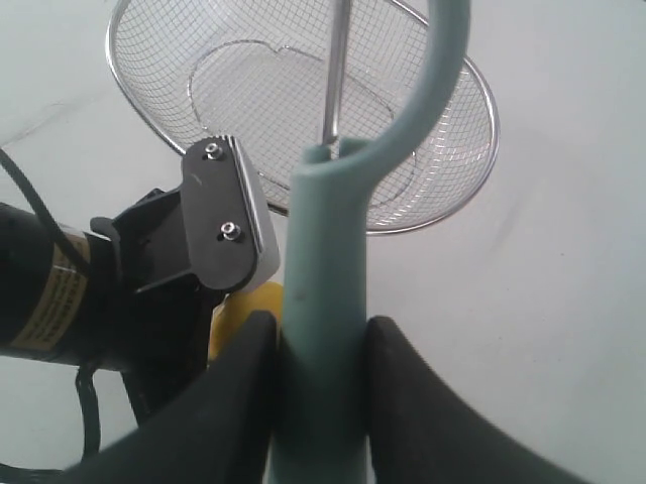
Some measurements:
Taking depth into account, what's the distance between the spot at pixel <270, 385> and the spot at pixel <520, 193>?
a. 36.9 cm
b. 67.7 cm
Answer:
a
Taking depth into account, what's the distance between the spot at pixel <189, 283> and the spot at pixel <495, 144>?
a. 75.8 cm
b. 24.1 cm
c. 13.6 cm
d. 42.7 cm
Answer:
b
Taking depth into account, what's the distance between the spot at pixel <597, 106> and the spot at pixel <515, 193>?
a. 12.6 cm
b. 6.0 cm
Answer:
a
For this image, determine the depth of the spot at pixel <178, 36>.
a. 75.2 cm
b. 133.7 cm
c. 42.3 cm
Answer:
c
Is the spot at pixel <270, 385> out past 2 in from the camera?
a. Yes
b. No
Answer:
a
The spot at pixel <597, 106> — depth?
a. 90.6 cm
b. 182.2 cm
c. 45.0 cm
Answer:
c
